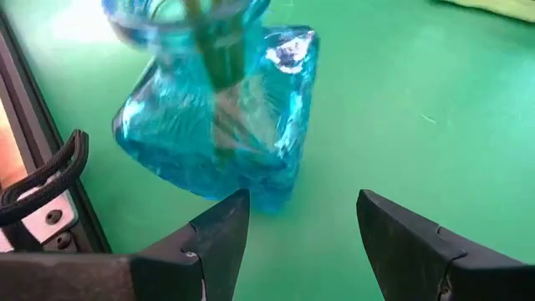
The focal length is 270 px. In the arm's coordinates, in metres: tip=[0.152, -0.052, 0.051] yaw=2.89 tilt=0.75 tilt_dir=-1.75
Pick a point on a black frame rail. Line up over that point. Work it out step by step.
Black frame rail: at (34, 125)
Going straight down, the gripper lands at: (294, 225)
Error right in the picture ≈ -0.202 m
Error up in the picture ≈ 0.077 m
Picture right, in the arm's axes = (cos(yaw), sin(yaw)) = (cos(2.89), sin(2.89)) = (-0.969, 0.249)
Picture up, in the arm's axes = (-sin(yaw), cos(yaw)) = (-0.249, -0.969)
Move = error right × picture right + error up × picture up = -0.202 × (-0.969, 0.249) + 0.077 × (-0.249, -0.969) = (0.177, -0.125) m
Goal = tip + move = (0.152, -0.052) + (0.177, -0.125) = (0.329, -0.177) m
Length of the move = √(0.177² + (-0.125)²) = 0.217 m
Lined up before moving (within 0.02 m)? 0.217 ≥ 0.02, so no
